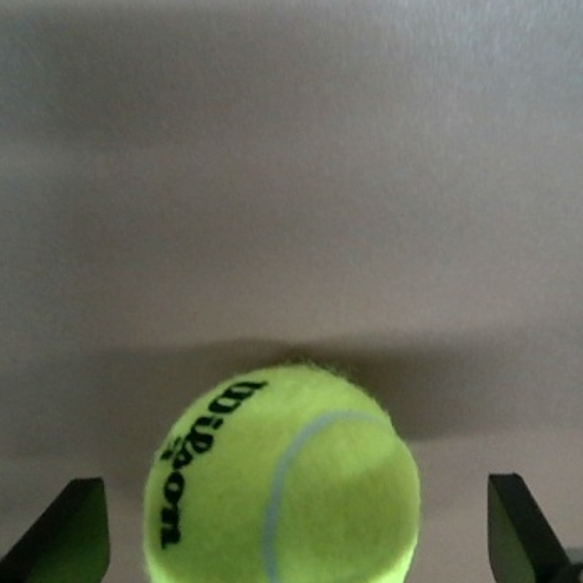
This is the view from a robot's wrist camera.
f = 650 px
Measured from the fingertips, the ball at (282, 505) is 2.9cm away.
